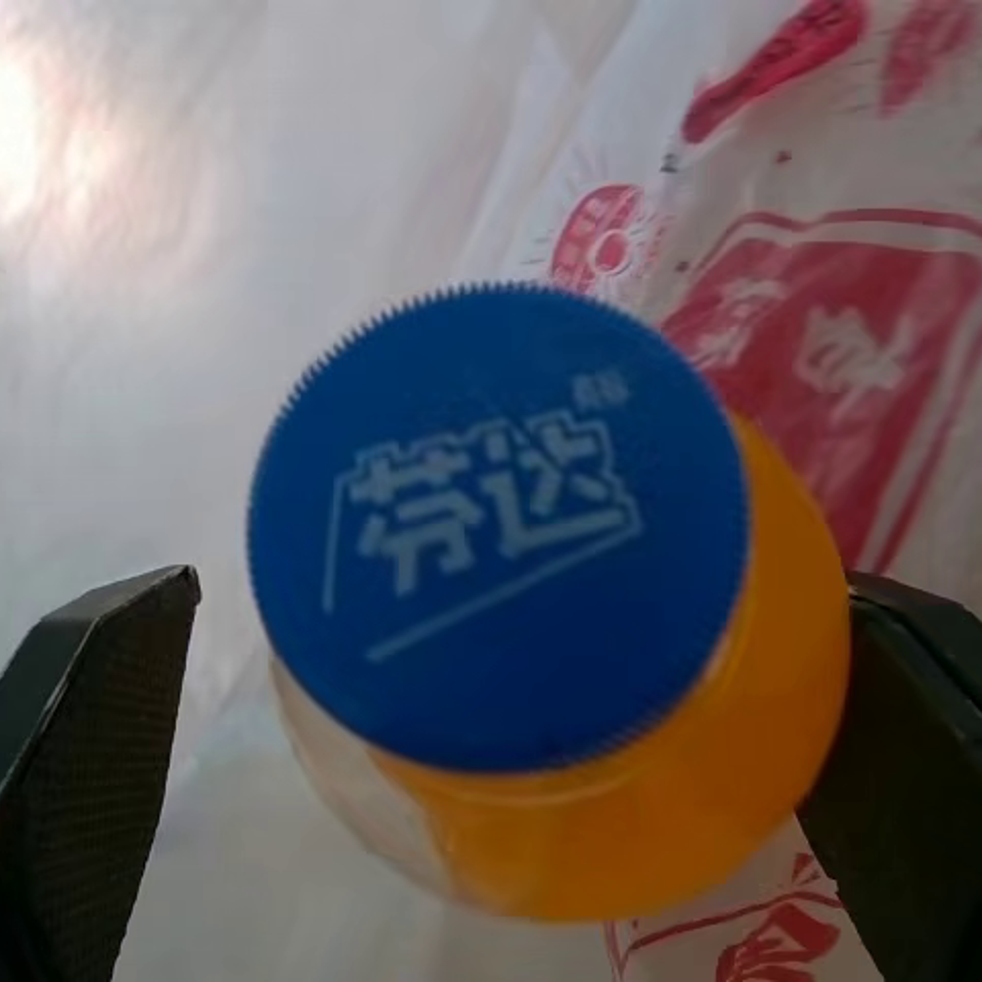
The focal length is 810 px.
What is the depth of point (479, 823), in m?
0.07
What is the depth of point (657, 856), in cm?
6.9
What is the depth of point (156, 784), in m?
0.09
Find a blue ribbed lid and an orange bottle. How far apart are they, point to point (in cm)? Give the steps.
Blue ribbed lid: at (500, 530), depth ≈ 6.0 cm
Orange bottle: at (561, 674), depth ≈ 5.8 cm
Gap across the image ≈ 1.1 cm
Depth gap = 6.0 - 5.8 = 0.2 cm
Total distance = √(gap across the image² + depth gap²) = √(1.1² + 0.2²) = 1.1 cm
